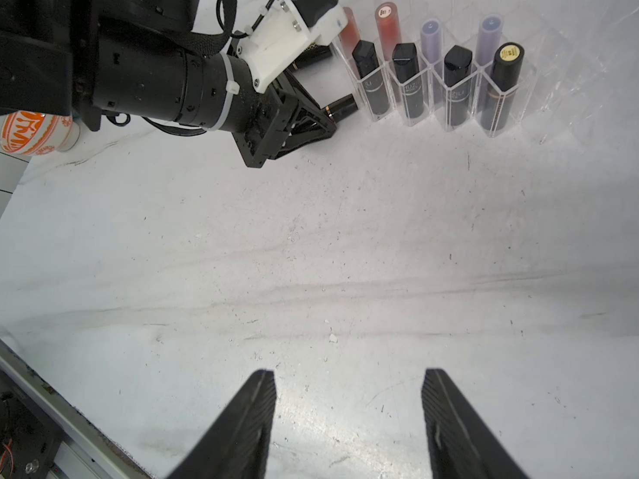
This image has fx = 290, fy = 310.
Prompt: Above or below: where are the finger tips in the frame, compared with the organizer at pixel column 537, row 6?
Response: Below.

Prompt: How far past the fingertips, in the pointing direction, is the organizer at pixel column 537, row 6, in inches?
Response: 11.6 inches.

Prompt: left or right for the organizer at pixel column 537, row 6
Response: Right.

